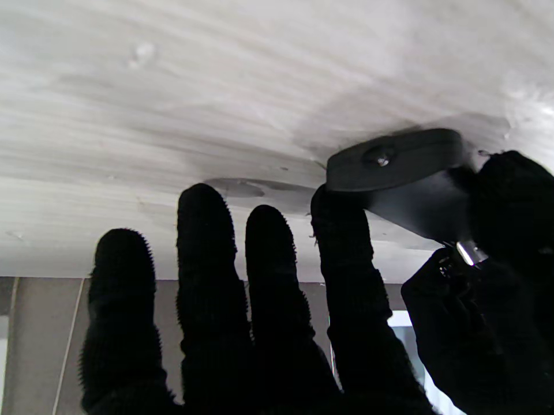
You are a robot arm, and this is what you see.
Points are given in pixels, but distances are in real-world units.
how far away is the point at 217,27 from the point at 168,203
9.4 cm
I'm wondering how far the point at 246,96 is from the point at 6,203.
It's about 12.3 cm.
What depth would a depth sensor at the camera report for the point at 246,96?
Somewhere near 6.8 cm.
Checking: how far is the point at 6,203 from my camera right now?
13.5 cm from the camera.
